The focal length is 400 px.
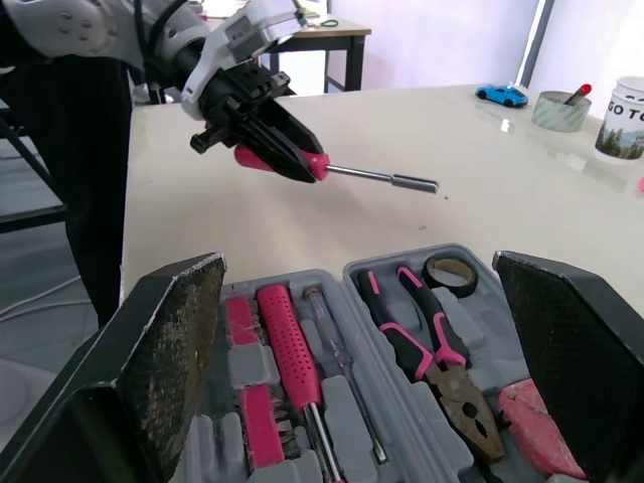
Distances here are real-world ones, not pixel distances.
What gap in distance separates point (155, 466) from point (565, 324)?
0.249 ft

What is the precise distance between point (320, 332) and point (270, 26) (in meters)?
0.210

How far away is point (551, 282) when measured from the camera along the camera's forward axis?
0.076m

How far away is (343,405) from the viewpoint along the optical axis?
231mm

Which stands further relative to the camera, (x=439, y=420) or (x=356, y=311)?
(x=356, y=311)

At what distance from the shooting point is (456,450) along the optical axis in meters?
0.212

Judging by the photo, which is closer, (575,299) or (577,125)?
(575,299)

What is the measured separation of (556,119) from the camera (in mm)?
635

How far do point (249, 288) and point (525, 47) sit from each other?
2.823 feet

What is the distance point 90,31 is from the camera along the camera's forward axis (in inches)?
11.54

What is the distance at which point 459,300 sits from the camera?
31.0cm

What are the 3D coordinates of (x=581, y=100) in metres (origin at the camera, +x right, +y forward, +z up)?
(0.430, 0.629, 0.233)

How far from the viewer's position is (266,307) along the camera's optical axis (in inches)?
11.40

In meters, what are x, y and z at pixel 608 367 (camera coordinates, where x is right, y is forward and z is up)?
(0.047, 0.062, -0.020)

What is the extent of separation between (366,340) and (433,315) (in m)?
0.056

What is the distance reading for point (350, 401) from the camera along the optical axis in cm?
23.3

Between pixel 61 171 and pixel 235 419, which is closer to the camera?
pixel 235 419

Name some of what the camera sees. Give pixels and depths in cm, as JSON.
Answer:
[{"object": "black tape roll", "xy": [450, 273], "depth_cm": 32.9}, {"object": "pink-handled screwdriver", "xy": [289, 354], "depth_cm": 25.3}]
